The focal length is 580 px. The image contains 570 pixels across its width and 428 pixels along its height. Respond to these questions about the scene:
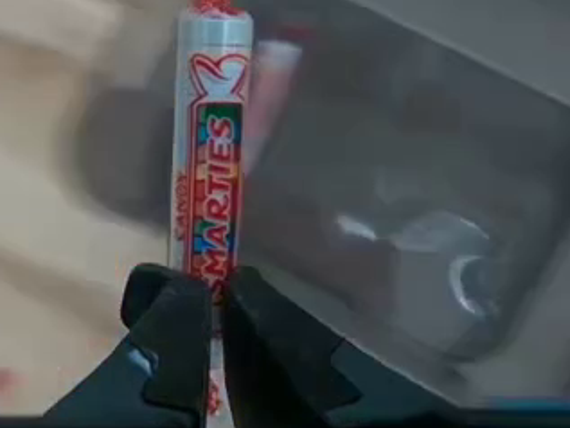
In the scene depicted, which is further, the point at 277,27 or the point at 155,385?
the point at 277,27

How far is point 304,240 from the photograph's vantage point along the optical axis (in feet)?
0.878

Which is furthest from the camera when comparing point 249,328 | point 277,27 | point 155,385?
point 277,27

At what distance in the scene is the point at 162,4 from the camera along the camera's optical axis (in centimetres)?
26.8

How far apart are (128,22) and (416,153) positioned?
145mm

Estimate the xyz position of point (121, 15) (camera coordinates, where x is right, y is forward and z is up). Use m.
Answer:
(-0.077, 0.268, 0.095)

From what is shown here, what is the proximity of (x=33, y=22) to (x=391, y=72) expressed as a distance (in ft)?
0.559

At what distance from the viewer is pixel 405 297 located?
0.268m

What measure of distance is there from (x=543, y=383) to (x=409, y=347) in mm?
55

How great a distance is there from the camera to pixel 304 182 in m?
0.267

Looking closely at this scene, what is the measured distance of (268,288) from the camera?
96mm

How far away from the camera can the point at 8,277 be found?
0.267 metres

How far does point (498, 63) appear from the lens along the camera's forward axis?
26.6 cm

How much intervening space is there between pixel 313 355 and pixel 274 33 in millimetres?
216

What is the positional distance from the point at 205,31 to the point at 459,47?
0.203m

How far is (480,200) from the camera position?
269 mm

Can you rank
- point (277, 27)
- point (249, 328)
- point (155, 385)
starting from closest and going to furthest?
point (155, 385) < point (249, 328) < point (277, 27)

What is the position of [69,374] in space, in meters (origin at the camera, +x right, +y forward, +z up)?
(-0.102, 0.267, -0.077)

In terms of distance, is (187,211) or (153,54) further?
(153,54)

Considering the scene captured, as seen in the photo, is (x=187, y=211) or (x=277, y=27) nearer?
(x=187, y=211)

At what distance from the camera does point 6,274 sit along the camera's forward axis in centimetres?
26.7

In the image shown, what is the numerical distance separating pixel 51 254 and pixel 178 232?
0.644 feet

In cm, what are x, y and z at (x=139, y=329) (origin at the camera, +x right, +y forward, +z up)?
(-1.9, 7.6, -1.5)
